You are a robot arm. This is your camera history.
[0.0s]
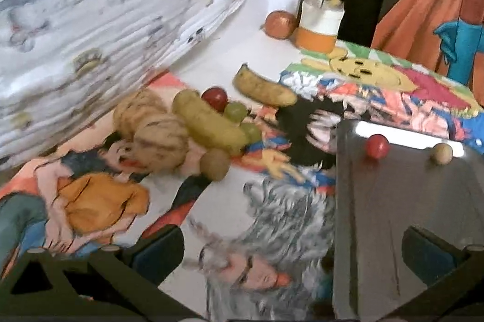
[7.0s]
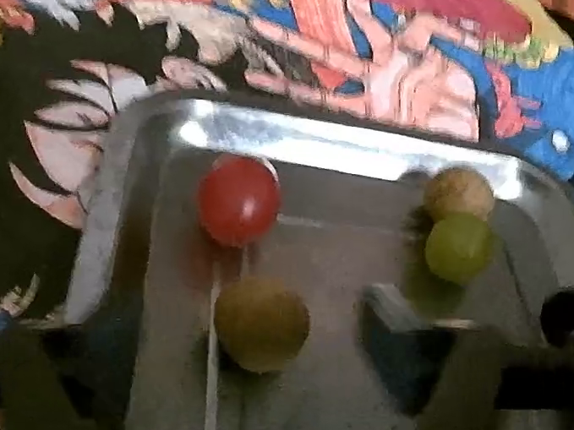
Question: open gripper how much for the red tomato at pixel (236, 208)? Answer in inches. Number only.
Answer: 1.1

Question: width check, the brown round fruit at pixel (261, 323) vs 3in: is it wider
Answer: no

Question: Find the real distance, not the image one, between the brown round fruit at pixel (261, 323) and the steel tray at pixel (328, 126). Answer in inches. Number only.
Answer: 4.3

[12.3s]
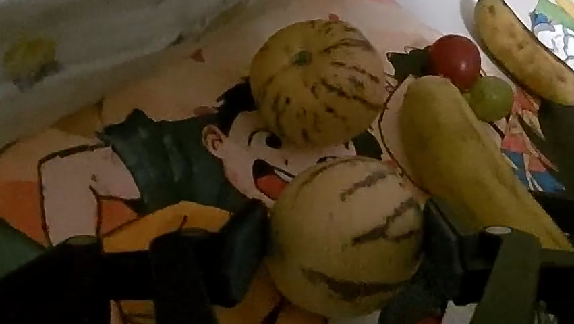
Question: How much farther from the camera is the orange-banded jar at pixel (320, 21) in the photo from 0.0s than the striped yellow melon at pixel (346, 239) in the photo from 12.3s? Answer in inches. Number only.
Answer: 19.1

